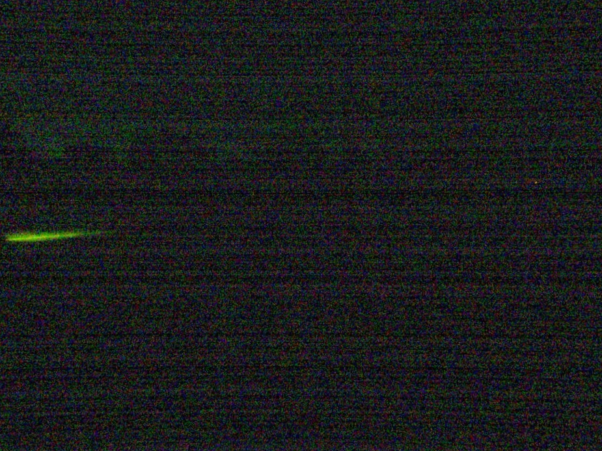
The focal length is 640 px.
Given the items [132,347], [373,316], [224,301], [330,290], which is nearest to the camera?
[132,347]

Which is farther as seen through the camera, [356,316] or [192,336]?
[356,316]

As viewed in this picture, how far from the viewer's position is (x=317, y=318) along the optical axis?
11.1 metres

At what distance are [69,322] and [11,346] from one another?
59.7 inches

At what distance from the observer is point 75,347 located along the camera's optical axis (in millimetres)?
8251

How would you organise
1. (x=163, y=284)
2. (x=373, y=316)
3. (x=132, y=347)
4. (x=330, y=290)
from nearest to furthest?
(x=132, y=347)
(x=373, y=316)
(x=330, y=290)
(x=163, y=284)

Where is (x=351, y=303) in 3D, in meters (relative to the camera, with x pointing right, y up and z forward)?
(1.06, -1.62, 13.73)

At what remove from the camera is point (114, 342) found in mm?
7970

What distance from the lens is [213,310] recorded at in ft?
39.2

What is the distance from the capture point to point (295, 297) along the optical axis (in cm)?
1500

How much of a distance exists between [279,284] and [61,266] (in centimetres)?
1073

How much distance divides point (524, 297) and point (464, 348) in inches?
224

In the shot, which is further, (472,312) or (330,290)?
(330,290)

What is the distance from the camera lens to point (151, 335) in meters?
8.12

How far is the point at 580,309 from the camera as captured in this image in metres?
12.2

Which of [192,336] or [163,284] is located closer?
[192,336]

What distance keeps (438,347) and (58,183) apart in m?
76.1

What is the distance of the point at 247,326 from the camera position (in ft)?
31.7

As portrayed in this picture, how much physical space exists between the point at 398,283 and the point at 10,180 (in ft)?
236

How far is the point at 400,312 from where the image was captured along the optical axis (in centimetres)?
1227

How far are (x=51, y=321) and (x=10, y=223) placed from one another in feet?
207

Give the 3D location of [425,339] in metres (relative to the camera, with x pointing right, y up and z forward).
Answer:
(1.62, -1.44, 8.48)

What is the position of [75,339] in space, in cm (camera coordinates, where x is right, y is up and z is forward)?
(-305, -148, 845)
